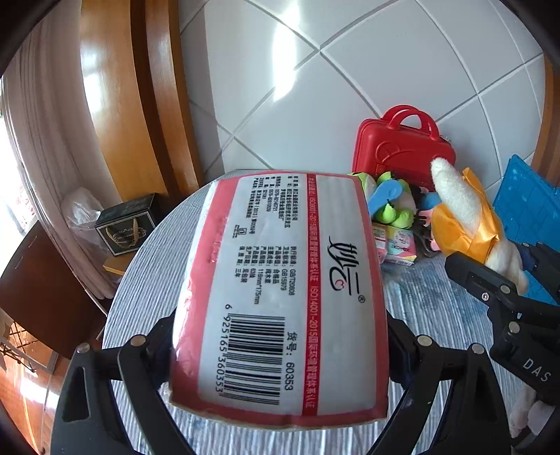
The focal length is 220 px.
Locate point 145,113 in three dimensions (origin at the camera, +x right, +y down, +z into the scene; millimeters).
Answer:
(-493, -452, 594)

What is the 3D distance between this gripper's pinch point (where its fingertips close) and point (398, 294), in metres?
0.35

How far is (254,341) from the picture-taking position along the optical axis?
0.07 m

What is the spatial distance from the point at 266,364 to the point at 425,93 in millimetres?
805

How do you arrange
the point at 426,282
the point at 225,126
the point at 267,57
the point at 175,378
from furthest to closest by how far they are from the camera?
the point at 225,126, the point at 267,57, the point at 426,282, the point at 175,378

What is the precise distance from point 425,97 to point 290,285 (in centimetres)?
77.8

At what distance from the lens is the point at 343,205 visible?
0.10 meters

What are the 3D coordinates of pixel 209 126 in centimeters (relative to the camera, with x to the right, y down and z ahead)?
(-28.4, -44.9, 77.7)

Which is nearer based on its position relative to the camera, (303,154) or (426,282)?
(426,282)

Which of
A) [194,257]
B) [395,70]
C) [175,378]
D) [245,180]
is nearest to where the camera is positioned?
[175,378]

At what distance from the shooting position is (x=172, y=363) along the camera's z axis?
0.07 m

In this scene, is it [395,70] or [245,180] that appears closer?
[245,180]

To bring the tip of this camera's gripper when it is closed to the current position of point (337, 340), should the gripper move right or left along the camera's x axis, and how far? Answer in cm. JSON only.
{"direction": "right", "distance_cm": 2.1}

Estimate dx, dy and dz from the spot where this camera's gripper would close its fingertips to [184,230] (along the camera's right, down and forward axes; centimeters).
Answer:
(-24.8, -4.7, 40.4)

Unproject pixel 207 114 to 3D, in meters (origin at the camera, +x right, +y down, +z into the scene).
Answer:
(-0.288, -0.489, 0.740)

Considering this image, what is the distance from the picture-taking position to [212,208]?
0.10 meters

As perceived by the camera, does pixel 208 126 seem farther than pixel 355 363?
Yes

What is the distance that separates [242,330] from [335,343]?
0.109 feet

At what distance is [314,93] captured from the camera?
1.975ft

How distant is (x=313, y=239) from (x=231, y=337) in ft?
0.17

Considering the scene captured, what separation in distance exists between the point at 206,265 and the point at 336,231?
5.8 centimetres

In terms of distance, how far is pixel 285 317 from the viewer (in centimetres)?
7.3

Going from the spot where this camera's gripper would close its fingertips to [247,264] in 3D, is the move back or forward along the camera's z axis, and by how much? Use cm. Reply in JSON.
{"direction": "back", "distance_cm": 4.6}

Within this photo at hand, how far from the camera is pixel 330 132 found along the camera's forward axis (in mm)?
681

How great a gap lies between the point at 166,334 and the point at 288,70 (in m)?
0.77

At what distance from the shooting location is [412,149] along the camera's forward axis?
465mm

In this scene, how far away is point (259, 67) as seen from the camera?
575mm
